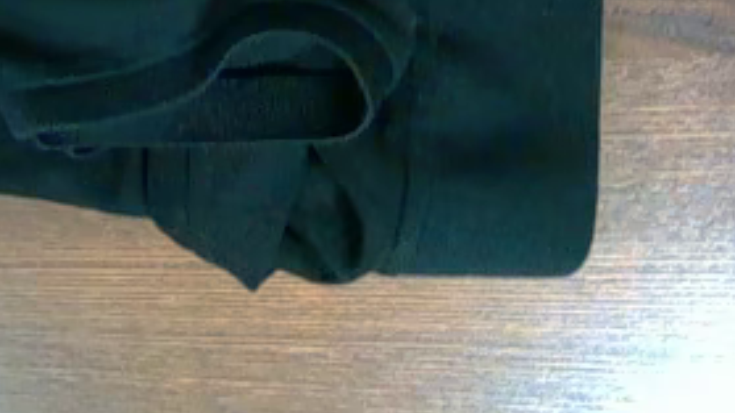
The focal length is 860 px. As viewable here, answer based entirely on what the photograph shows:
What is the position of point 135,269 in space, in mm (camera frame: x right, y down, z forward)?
(-90, 25, 325)

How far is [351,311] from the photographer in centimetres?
32.4

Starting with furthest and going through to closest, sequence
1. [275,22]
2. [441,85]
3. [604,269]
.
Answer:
1. [604,269]
2. [441,85]
3. [275,22]

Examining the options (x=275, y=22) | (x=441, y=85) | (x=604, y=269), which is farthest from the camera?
(x=604, y=269)

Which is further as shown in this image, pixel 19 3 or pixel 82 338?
pixel 82 338

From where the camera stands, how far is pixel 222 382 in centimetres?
33.1

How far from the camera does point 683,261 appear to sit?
31.7 centimetres

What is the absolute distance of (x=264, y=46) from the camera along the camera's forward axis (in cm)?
26.2

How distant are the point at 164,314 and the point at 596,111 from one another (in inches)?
6.76

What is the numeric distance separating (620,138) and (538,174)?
0.037 meters

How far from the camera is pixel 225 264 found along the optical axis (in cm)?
29.6

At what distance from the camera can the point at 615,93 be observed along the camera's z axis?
0.309 metres

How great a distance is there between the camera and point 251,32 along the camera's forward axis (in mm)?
252

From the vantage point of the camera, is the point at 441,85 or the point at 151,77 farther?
the point at 441,85

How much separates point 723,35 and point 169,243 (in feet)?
0.670

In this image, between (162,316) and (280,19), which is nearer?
(280,19)

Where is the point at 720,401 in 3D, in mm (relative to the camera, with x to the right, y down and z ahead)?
(117, 66, 325)

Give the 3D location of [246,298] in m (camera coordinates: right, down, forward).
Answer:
(-0.047, 0.035, 0.325)

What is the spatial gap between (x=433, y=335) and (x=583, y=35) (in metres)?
0.117

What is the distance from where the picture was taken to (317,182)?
286 millimetres

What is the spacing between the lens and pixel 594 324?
32.2 cm

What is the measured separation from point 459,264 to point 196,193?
90 mm

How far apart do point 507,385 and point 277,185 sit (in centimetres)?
11.4
